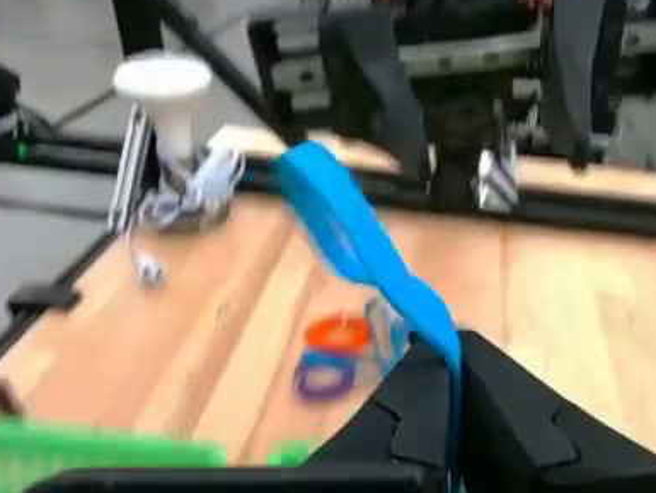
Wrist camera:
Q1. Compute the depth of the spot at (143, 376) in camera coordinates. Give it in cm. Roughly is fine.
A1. 46 centimeters

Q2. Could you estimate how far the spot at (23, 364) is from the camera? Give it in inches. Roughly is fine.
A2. 19 inches

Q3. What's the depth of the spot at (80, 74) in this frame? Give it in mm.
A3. 3360 millimeters

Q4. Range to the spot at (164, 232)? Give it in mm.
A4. 628 millimeters

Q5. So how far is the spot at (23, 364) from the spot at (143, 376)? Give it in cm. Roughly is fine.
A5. 10 centimeters

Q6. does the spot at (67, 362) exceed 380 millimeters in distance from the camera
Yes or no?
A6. yes

